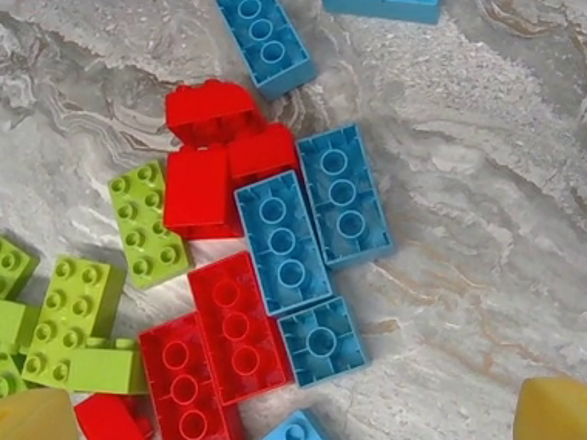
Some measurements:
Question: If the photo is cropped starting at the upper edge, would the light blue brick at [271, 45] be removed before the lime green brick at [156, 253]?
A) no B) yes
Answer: B

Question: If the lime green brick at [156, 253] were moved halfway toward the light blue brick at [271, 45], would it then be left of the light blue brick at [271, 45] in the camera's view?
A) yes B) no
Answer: A

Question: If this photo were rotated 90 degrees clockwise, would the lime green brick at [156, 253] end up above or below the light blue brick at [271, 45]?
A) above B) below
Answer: A

